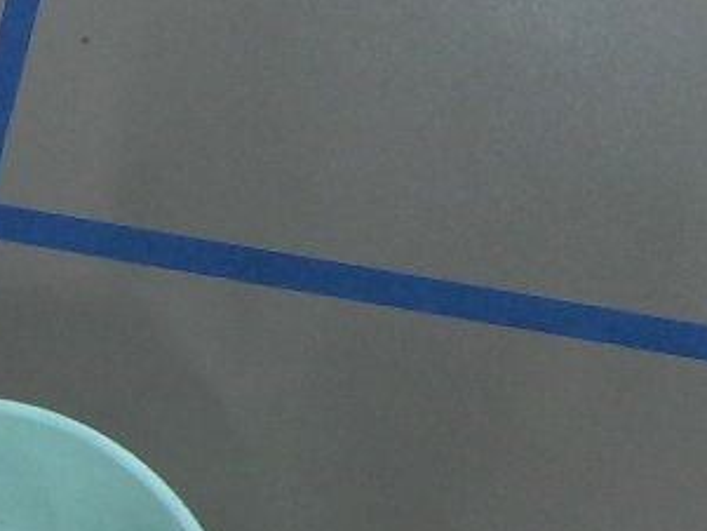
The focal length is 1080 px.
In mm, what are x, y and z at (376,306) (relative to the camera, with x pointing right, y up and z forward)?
(7, -12, 312)

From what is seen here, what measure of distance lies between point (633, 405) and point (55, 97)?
0.622 ft

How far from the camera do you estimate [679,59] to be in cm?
31.7

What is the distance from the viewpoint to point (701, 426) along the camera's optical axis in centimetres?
30.7

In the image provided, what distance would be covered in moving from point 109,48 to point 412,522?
16.3 cm

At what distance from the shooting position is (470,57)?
31.9 centimetres

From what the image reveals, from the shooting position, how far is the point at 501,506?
307 mm

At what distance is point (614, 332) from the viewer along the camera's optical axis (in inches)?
12.21

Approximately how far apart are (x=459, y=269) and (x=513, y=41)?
0.231ft

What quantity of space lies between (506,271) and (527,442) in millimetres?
49

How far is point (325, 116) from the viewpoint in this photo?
31.8cm

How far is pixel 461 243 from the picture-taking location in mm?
314

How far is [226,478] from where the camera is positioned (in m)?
0.309

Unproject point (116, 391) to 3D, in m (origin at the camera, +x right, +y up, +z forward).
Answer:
(-0.066, -0.035, 0.312)

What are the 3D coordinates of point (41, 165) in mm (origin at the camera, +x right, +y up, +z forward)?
(-90, 29, 319)

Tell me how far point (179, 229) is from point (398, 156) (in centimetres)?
6.7

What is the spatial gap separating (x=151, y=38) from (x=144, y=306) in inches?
3.12

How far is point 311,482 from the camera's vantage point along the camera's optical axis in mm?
308
